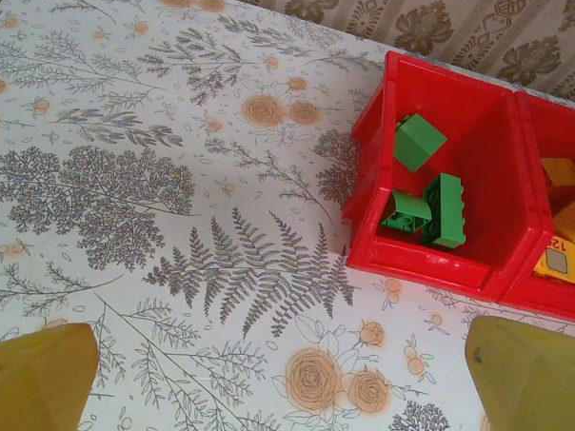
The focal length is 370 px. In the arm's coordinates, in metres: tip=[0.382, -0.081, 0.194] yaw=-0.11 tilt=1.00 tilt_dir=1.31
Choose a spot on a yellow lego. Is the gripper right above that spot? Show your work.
Yellow lego: at (557, 262)
Spot straight below the gripper: (220, 389)
Error right in the picture: about 0.265 m
Error up in the picture: about 0.091 m
Picture right, in the arm's axes = (cos(yaw), sin(yaw)) = (cos(-0.11), sin(-0.11)) = (0.994, -0.110)
Picture up, in the arm's axes = (-sin(yaw), cos(yaw)) = (0.110, 0.994)
Move = error right * picture right + error up * picture up = 0.265 * (0.994, -0.110) + 0.091 * (0.110, 0.994) = (0.273, 0.061) m
Goal = tip + move = (0.382, -0.081) + (0.273, 0.061) = (0.655, -0.020) m
Distance to move = sqrt(0.273^2 + 0.061^2) = 0.280 m
Lined up (within 0.02 m)? 0.280 >= 0.02, so no
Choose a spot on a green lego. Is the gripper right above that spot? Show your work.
Green lego: at (443, 193)
Spot straight below the gripper: (220, 389)
Error right in the picture: about 0.174 m
Error up in the picture: about 0.146 m
Picture right, in the arm's axes = (cos(yaw), sin(yaw)) = (cos(-0.11), sin(-0.11)) = (0.994, -0.110)
Picture up, in the arm's axes = (-sin(yaw), cos(yaw)) = (0.110, 0.994)
Move = error right * picture right + error up * picture up = 0.174 * (0.994, -0.110) + 0.146 * (0.110, 0.994) = (0.189, 0.126) m
Goal = tip + move = (0.382, -0.081) + (0.189, 0.126) = (0.571, 0.045) m
Distance to move = sqrt(0.189^2 + 0.126^2) = 0.227 m
Lined up (within 0.02 m)? 0.227 >= 0.02, so no
